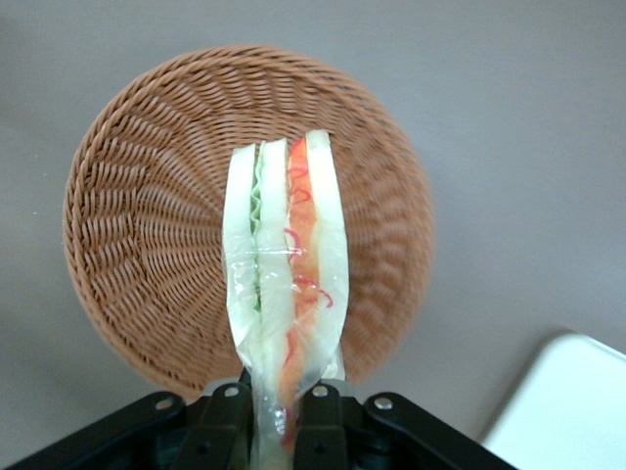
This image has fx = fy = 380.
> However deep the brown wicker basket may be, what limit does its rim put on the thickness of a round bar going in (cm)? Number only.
26.8
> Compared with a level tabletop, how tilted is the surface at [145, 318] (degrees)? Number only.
58
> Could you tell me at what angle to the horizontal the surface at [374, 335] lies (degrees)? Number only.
58
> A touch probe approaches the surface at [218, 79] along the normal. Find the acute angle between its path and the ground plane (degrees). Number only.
29
